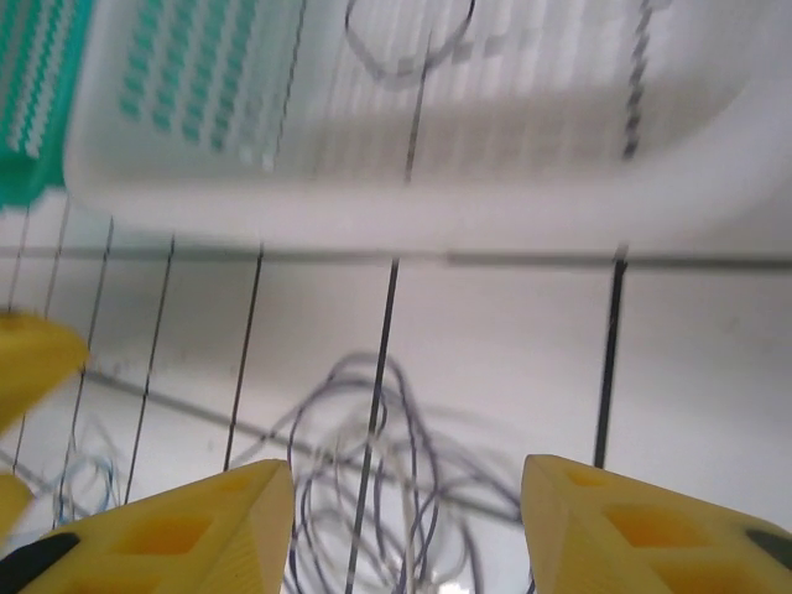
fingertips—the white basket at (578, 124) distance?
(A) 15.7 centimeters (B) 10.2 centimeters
(A) 15.7 centimeters
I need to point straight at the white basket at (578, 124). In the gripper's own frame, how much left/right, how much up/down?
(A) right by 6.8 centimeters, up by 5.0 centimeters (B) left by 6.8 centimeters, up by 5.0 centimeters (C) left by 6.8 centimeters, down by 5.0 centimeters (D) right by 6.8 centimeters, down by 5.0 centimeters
(A) right by 6.8 centimeters, up by 5.0 centimeters
